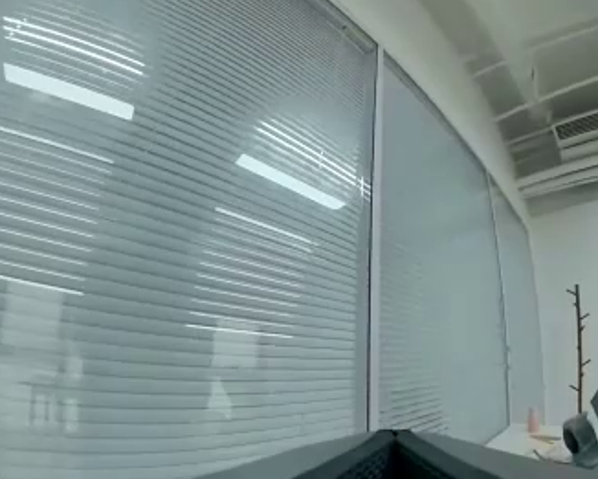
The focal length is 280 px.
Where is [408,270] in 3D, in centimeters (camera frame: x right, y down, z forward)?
(32.6, 8.9, 79.4)

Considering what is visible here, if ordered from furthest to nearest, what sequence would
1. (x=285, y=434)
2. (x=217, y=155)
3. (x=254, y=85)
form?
(x=254, y=85), (x=217, y=155), (x=285, y=434)

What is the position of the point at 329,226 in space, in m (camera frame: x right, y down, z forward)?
(0.071, -0.032, 0.681)

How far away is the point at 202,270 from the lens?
49.6 centimetres

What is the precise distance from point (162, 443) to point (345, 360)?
401 millimetres

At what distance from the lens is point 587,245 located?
5.337 ft

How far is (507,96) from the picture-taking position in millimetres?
2074

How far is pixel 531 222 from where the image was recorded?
2169mm

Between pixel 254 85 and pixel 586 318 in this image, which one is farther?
pixel 586 318

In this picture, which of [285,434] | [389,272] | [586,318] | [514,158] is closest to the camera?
[285,434]

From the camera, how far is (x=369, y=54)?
3.482 ft

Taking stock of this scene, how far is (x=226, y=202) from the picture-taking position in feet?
1.827

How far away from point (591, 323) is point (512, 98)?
2242 mm

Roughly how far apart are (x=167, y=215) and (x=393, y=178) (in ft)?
2.215

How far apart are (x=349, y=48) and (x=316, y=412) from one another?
1.179 metres

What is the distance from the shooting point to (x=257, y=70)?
69.3 cm

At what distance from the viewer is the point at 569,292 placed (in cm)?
160.7

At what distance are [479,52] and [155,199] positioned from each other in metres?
2.653

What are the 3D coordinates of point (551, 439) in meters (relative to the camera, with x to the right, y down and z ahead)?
(0.954, 0.784, 0.604)

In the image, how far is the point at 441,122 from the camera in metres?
1.301

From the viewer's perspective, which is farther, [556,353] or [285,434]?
[556,353]

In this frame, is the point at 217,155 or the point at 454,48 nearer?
the point at 217,155

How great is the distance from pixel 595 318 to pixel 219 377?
2.695 meters
